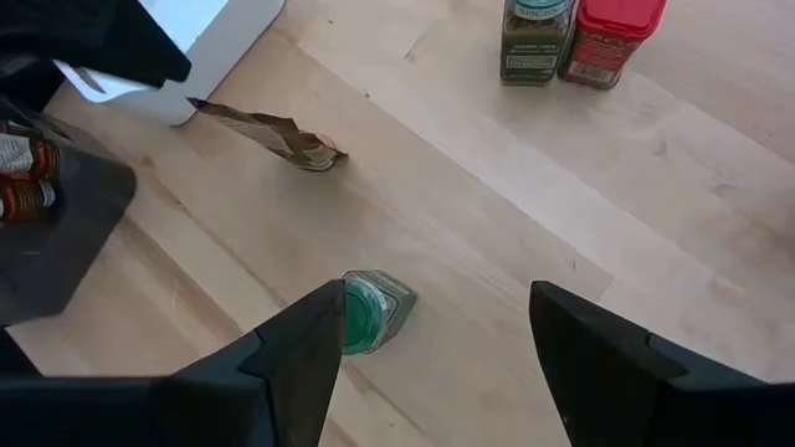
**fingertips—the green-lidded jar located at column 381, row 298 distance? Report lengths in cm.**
around 13.2 centimeters

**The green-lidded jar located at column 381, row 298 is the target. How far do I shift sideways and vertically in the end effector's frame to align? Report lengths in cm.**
left by 2.1 centimeters, then down by 6.8 centimeters

